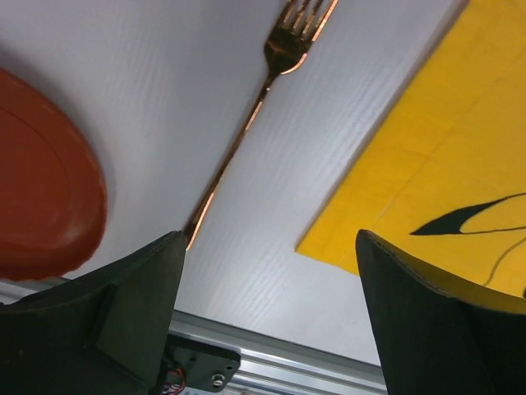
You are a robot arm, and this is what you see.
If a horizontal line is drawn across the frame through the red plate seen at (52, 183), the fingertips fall below it.
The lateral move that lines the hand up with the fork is 0.6 inches to the right.
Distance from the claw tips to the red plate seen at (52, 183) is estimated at 6.7 inches.
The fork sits 6.8 inches from the camera.
